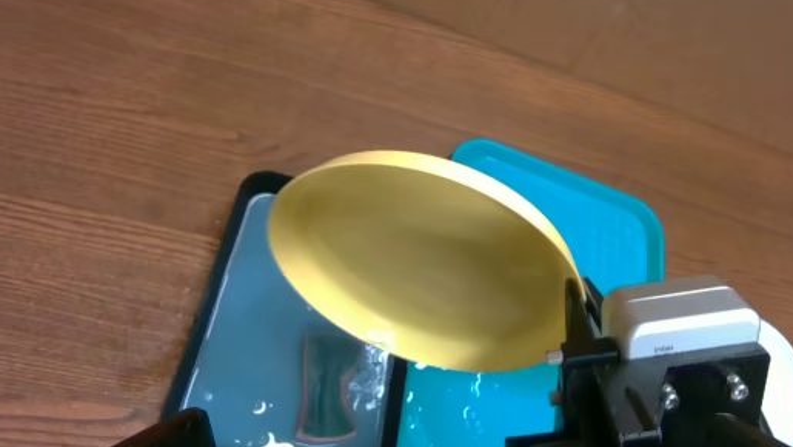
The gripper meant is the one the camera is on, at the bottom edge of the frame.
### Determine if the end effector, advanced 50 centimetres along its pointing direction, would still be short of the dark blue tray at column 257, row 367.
No.

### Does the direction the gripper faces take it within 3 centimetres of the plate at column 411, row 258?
No.

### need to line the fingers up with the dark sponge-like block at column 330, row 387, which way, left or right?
Left!

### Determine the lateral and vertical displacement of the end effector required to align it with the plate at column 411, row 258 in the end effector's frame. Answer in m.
Move the gripper 0.026 metres left and 0.059 metres down.

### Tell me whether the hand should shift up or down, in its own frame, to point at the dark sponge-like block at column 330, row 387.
You'd move down.

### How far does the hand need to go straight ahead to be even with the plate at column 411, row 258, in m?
Roughly 0.197 metres ahead of the tips.

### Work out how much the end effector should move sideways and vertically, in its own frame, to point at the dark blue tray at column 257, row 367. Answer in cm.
Shift 17.6 centimetres left and 20.8 centimetres down.

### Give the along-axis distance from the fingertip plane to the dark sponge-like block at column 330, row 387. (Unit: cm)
28.6 centimetres from the fingertips.

